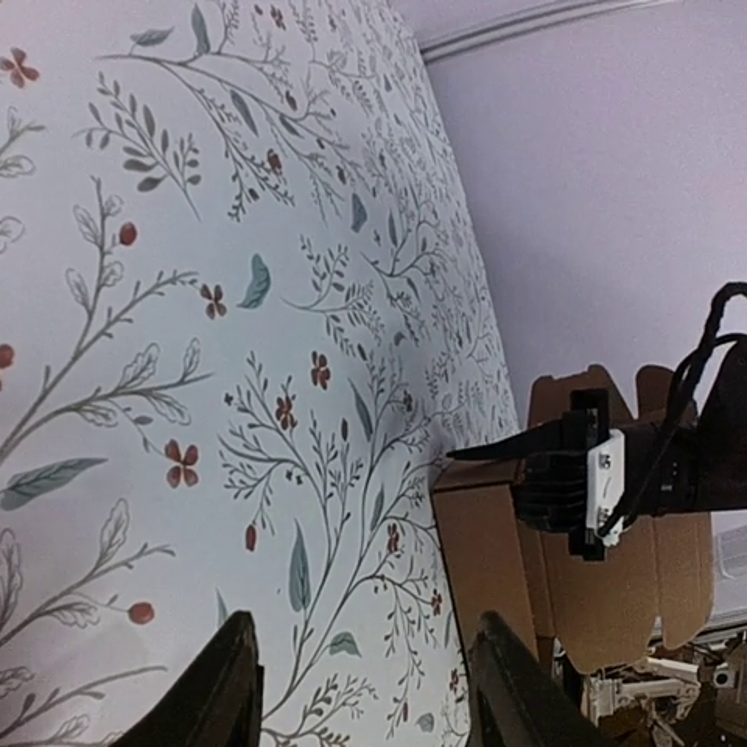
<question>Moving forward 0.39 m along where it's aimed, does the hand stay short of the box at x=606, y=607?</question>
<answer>Nope.</answer>
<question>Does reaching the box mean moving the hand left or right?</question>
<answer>Right.</answer>
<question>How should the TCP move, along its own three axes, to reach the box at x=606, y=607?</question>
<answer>Right 0.187 m, down 0.233 m, forward 0.181 m.</answer>
